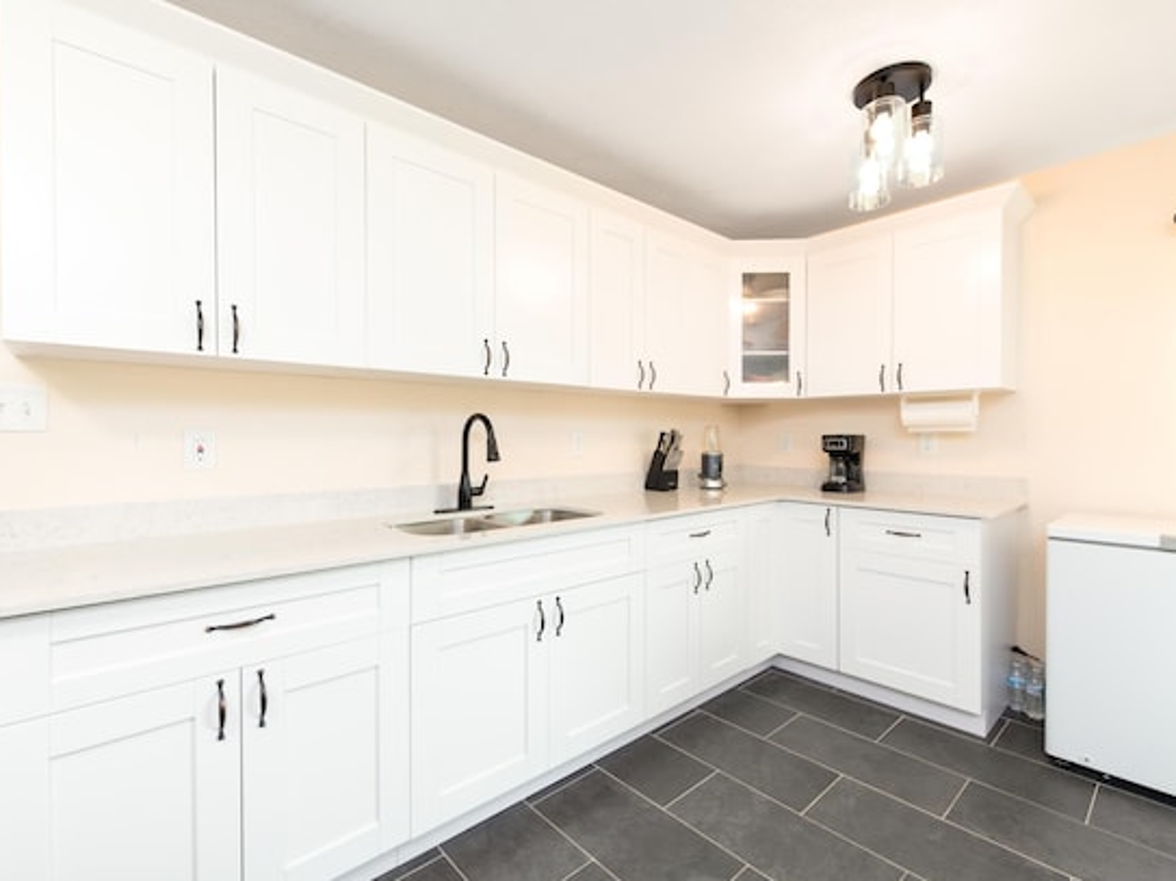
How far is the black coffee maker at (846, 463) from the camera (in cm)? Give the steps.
Opposite edges: (843, 434), (843, 493)
Physical size: about 32.1 cm
Size in pixels = 493 - 434 = 59 px
Focal length: about 550 px
Distance from the camera = focal length * physical size / size in pixels = 550 * 32.1 / 59 = 299.2 cm
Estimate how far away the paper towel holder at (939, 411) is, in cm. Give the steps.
Opposite edges: (899, 415), (979, 413)
Physical size: about 38.8 cm
Size in pixels = sqrt((979 - 899)^2 + (415 - 413)^2) = 80 px
Distance from the camera = focal length * physical size / size in pixels = 550 * 38.8 / 80 = 266.8 cm
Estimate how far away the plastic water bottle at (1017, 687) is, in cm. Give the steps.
Opposite edges: (1017, 656), (1015, 712)
Physical size: about 25.5 cm
Size in pixels = sqrt((1017 - 1015)^2 + (712 - 656)^2) = 56 px
Distance from the camera = focal length * physical size / size in pixels = 550 * 25.5 / 56 = 250.4 cm
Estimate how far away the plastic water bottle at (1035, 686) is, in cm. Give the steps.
Opposite edges: (1034, 660), (1034, 720)
Physical size: about 26.2 cm
Size in pixels = 720 - 660 = 60 px
Distance from the camera = focal length * physical size / size in pixels = 550 * 26.2 / 60 = 240.2 cm
